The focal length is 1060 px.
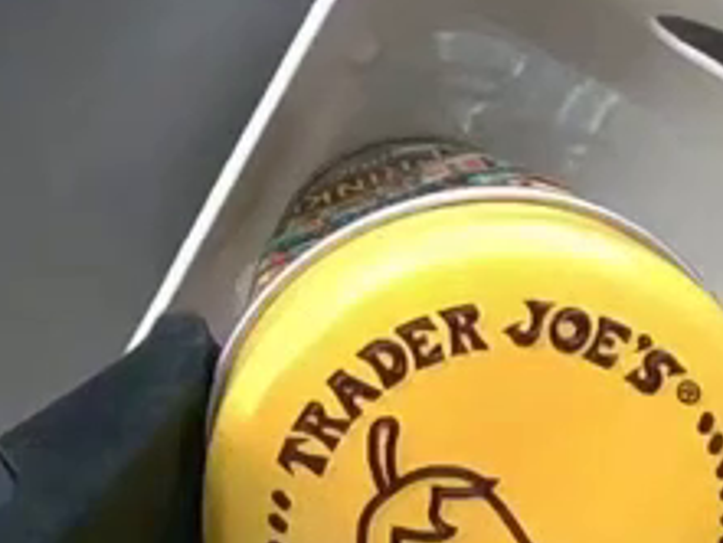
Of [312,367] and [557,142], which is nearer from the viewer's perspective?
[312,367]

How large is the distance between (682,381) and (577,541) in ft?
0.05

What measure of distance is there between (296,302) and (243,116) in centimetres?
14.8

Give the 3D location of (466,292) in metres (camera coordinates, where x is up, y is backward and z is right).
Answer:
(-0.001, -0.080, 0.008)

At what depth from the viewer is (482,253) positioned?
80 millimetres

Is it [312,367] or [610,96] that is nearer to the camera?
[312,367]

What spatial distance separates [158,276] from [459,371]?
0.16m

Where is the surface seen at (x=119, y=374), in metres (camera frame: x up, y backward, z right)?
(-0.009, -0.091, -0.020)

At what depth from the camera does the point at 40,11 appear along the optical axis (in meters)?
0.22

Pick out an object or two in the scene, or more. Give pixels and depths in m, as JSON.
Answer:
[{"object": "yellow-lidded jar", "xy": [498, 495], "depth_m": 0.083}]

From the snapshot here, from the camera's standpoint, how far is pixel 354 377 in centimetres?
8.1

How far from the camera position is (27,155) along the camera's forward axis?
22.7cm

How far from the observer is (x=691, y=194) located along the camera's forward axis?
21.7 cm

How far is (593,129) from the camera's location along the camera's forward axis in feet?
0.70

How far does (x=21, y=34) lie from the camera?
22.3 centimetres

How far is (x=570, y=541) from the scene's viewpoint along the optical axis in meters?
0.08
